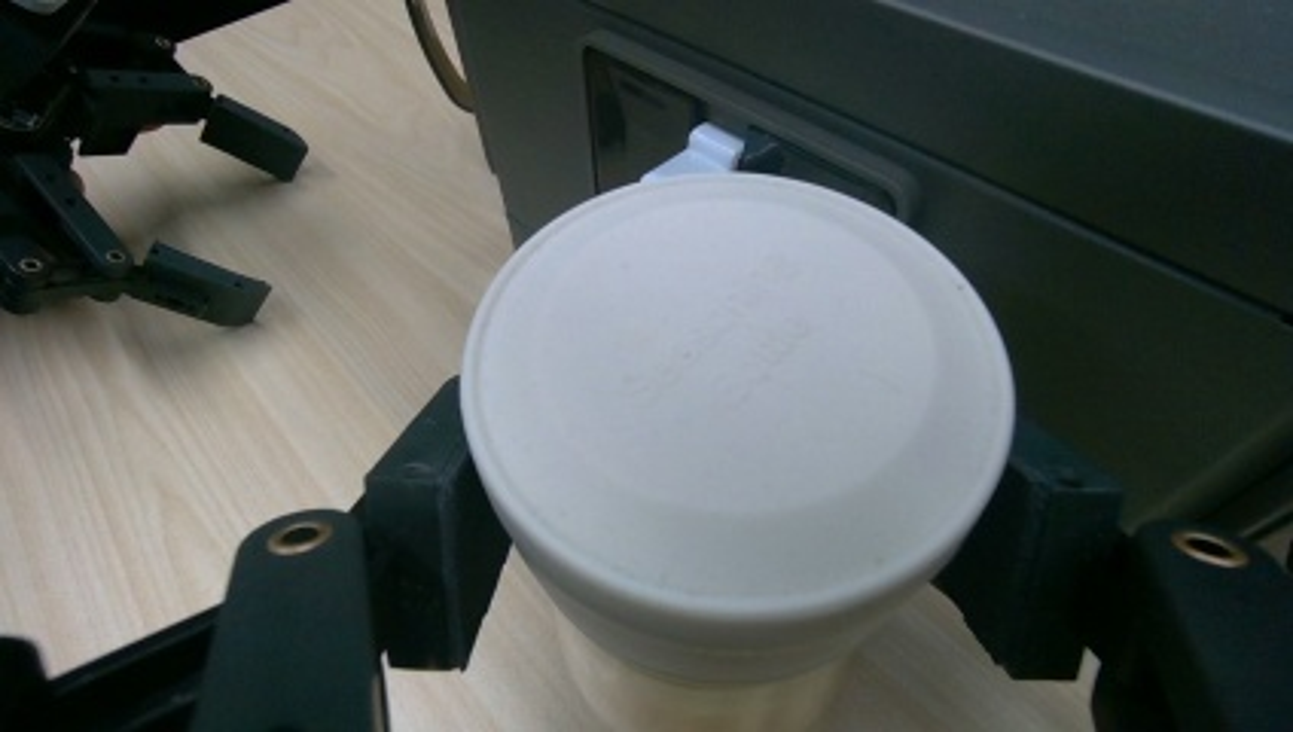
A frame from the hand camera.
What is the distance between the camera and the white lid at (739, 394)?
About 59 millimeters
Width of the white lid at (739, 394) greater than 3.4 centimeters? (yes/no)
Yes
